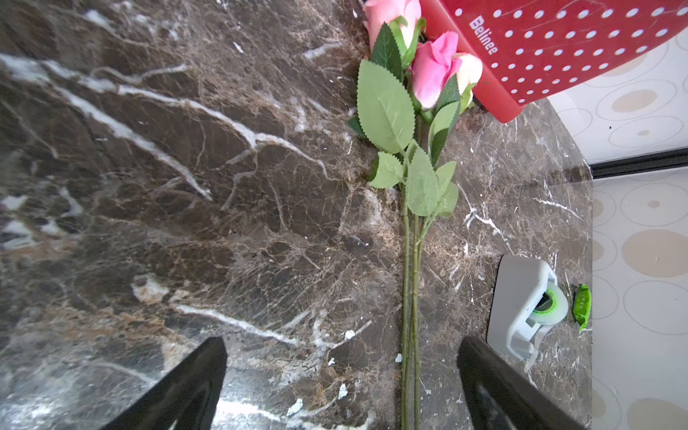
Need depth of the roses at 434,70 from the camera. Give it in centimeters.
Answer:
21.3 centimeters.
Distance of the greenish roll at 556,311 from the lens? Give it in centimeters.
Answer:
Its depth is about 28.6 centimeters.
